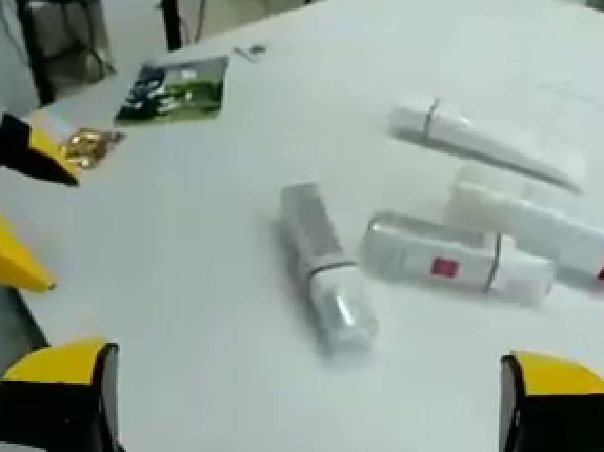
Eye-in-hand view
**Question:** What's the camera depth reading for the spot at pixel (413, 114)?
A) 0.231 m B) 0.382 m C) 0.634 m
**Answer:** B

**Question:** What's the camera depth reading for the spot at pixel (3, 282)?
A) 0.188 m B) 0.115 m
**Answer:** A

**Question:** What's the camera depth reading for the spot at pixel (586, 259)?
A) 0.467 m B) 0.132 m C) 0.248 m
**Answer:** C

**Question:** What's the camera depth reading for the spot at pixel (295, 116)?
A) 0.196 m B) 0.090 m C) 0.041 m D) 0.428 m
**Answer:** D

